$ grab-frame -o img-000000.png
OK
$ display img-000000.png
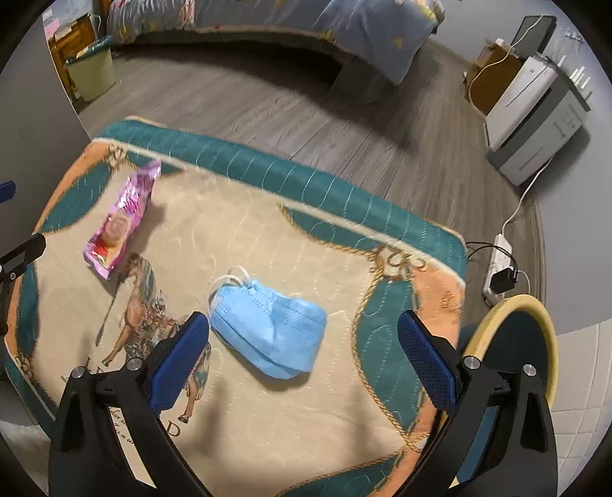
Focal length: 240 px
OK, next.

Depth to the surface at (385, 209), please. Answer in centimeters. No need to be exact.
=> about 20 centimetres
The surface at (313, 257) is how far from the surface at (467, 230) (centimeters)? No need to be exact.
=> about 58 centimetres
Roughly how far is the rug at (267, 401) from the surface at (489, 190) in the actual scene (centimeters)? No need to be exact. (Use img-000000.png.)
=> about 92 centimetres
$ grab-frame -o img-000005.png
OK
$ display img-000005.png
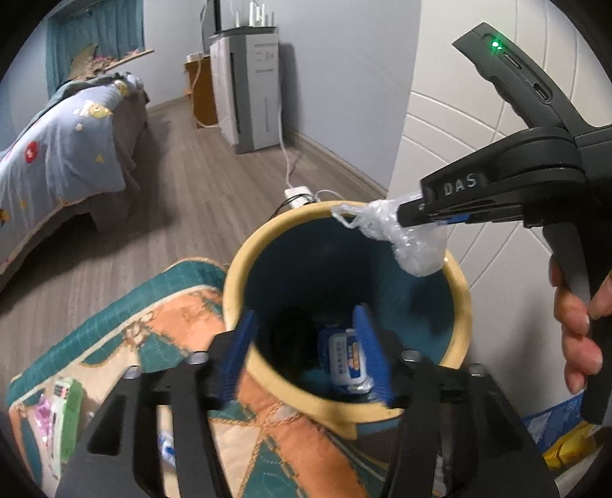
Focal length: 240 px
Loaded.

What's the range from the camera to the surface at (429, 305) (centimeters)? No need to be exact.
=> about 28 centimetres
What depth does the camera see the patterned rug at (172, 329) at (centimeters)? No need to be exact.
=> about 20 centimetres
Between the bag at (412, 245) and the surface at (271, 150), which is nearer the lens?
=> the bag at (412, 245)
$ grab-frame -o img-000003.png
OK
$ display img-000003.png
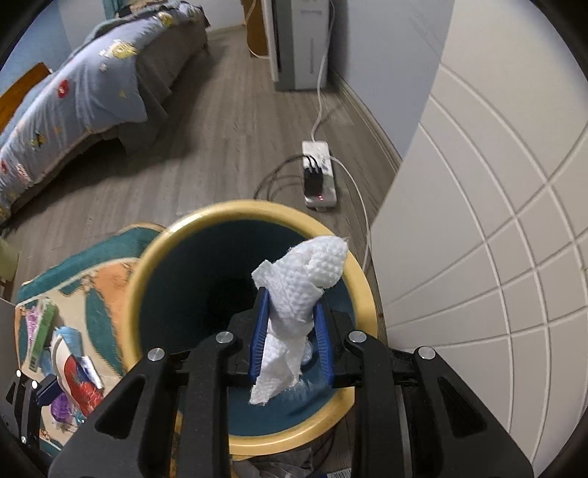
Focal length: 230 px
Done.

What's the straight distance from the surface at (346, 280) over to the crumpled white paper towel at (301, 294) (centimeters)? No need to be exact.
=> about 11 centimetres
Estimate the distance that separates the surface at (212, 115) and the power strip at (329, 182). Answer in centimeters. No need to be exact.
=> about 60 centimetres
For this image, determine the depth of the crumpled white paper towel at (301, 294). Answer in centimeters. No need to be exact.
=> about 11 centimetres
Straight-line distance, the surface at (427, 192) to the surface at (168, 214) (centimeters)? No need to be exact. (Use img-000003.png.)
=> about 61 centimetres
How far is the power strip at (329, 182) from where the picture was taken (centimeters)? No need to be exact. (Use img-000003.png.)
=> about 55 centimetres
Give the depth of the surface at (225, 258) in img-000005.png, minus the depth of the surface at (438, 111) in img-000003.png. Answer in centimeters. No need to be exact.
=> 41 centimetres
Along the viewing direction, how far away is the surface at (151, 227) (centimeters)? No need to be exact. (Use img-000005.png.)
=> about 67 centimetres
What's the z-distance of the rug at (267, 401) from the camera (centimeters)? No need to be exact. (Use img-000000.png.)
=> about 15 centimetres
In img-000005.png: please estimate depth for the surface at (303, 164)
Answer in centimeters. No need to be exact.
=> about 93 centimetres
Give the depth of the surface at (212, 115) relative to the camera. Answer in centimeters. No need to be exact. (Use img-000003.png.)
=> about 78 centimetres
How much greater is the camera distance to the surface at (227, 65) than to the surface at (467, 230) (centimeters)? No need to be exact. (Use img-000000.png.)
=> about 15 centimetres
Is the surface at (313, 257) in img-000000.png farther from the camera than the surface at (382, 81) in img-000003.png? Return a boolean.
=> false
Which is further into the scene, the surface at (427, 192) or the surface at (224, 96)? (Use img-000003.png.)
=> the surface at (224, 96)
